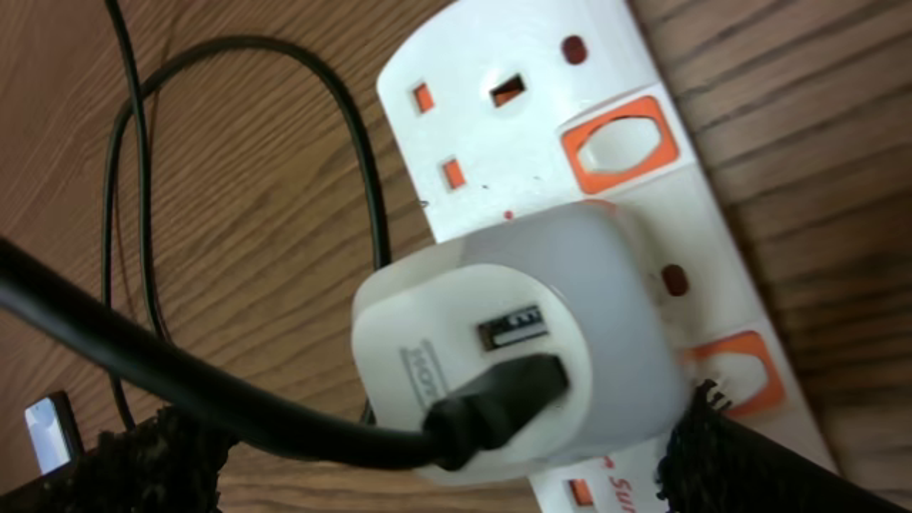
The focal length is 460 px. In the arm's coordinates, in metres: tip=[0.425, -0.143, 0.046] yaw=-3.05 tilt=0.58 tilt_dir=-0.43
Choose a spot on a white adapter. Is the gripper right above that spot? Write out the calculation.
White adapter: pixel (530, 287)
Going straight down, the gripper lands at: (540, 345)
Gap right in the image ~ 0.017 m, ignoring height (the point only appears left of the landing spot because of the viewpoint)
Gap up in the image ~ 0.032 m
Image right, in the arm's axes = (cos(yaw), sin(yaw)) = (cos(-3.05), sin(-3.05)) = (-0.996, -0.091)
Image up, in the arm's axes = (-sin(yaw), cos(yaw)) = (0.091, -0.996)
Move = gap right * image right + gap up * image up = 0.017 * (-0.996, -0.091) + 0.032 * (0.091, -0.996) = (-0.014, -0.033) m
New position = tip + move = (0.425, -0.143) + (-0.014, -0.033) = (0.411, -0.176) m
Distance to move = sqrt((-0.014)**2 + (-0.033)**2) = 0.036 m
Lined up (within 0.02 m)? 0.036 >= 0.02, so no
